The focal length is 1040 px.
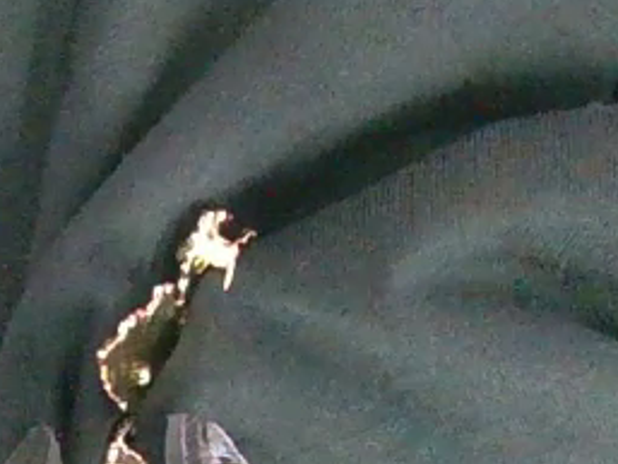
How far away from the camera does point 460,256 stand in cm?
14.7

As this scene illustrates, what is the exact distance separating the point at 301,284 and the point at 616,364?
46 mm

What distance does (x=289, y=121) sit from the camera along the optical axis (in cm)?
14.4

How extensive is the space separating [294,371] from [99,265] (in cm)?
3.1

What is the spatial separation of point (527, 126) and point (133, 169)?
0.179 ft

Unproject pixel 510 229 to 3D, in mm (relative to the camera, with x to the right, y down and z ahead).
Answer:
(26, 0, 147)

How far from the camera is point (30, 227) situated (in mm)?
158

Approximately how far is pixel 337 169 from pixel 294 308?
0.068ft

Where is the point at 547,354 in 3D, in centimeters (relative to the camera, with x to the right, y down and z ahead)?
(3.2, 1.7, 15.2)

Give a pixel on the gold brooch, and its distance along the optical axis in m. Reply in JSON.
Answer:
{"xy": [159, 325], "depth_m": 0.147}

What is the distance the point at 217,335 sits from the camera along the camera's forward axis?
146 mm

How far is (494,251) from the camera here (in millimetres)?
149

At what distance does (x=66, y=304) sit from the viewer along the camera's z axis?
0.143 m

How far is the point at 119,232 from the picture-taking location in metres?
0.141

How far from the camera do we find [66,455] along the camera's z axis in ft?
0.487
